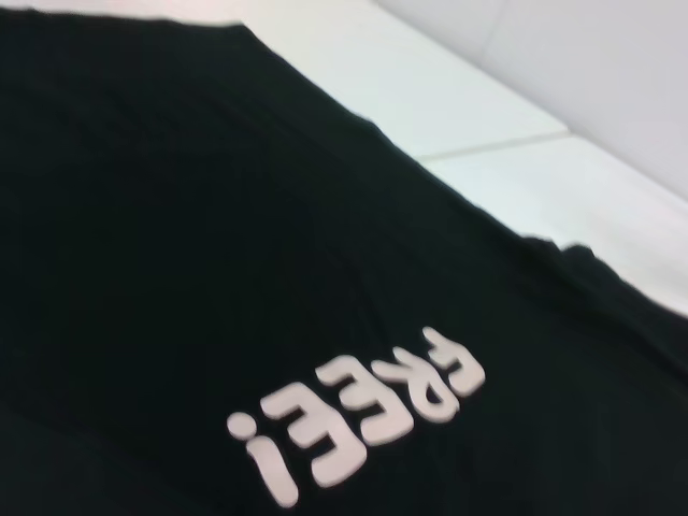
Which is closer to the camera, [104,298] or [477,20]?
[104,298]

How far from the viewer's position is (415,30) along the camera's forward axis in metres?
1.008

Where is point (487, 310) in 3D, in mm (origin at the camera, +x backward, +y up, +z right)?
(-455, -33, 104)

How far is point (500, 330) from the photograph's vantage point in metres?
0.440

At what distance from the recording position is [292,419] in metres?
0.317

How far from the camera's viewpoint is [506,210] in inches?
23.91

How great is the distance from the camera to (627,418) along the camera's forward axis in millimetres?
411

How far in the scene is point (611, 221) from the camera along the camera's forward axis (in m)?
0.674

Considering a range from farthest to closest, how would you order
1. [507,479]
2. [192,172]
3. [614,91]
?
[614,91], [192,172], [507,479]

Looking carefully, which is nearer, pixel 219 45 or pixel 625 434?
pixel 625 434

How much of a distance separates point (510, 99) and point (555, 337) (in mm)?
521

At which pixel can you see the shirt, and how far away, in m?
(162,214), 0.410 m

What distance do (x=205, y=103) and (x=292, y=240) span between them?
0.587 feet

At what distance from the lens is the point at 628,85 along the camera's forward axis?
838mm

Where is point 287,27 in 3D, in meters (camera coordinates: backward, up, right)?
(-0.798, 0.285, -0.060)

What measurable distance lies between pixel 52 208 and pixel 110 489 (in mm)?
186

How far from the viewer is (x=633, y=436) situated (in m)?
0.399

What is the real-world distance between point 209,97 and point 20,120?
16.6 centimetres
